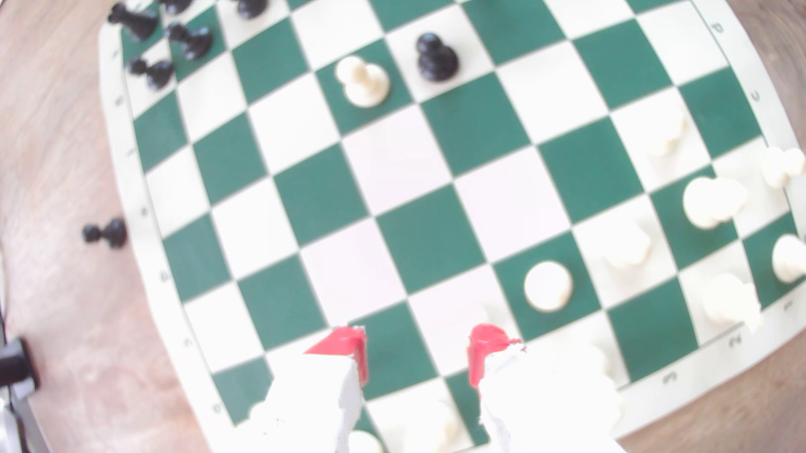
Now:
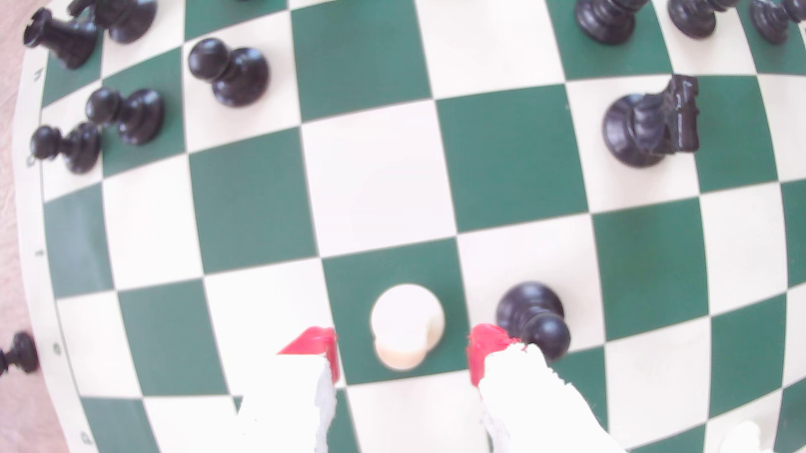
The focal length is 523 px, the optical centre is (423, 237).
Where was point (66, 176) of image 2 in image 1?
[149, 93]
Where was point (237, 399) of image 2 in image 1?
[274, 176]
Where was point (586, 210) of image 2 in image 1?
[455, 1]
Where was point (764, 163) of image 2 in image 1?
out of view
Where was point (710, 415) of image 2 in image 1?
[610, 107]
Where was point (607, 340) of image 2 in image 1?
[495, 65]
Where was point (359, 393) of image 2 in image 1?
[348, 140]
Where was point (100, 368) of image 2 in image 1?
[178, 206]
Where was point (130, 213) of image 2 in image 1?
[197, 95]
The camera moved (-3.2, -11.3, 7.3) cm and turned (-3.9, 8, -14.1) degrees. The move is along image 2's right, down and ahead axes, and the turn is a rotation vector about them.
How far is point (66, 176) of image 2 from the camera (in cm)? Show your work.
Match in image 1: (149, 93)
Lens distortion: too large to triangulate
Depth by eye ≈ 14.2 cm
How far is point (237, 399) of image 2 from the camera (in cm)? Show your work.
Match in image 1: (274, 176)
Lens distortion: too large to triangulate
Depth by eye ≈ 14.2 cm
